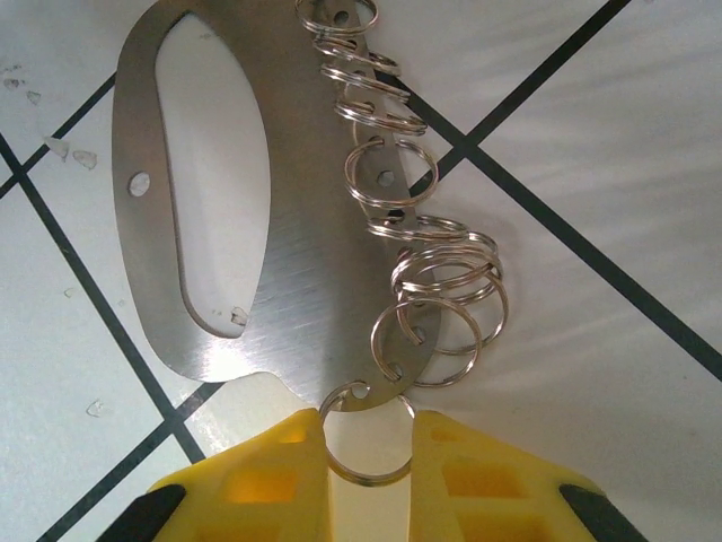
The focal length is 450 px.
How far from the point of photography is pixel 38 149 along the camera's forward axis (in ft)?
0.474

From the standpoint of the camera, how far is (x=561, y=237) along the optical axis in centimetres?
9.9

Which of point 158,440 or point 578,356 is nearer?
point 578,356

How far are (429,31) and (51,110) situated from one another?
0.411 ft

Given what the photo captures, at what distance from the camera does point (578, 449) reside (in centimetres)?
8.9

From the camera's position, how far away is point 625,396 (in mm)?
89

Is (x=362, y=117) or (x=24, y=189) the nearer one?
(x=362, y=117)

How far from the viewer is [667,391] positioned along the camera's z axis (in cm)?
8.8

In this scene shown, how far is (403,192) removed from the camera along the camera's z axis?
109mm

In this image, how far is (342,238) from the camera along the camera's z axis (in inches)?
4.36

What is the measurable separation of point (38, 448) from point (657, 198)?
16.8cm

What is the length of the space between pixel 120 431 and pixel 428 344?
84 mm

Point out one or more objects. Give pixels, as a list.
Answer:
- end split ring [363, 472]

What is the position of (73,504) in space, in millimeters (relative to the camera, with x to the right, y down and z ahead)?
(-75, 60, 116)

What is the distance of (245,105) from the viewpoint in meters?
0.127

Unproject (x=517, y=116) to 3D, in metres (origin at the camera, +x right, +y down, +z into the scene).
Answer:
(0.038, -0.038, 0.107)

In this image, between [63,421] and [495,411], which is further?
[63,421]

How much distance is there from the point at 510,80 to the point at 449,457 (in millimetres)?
89
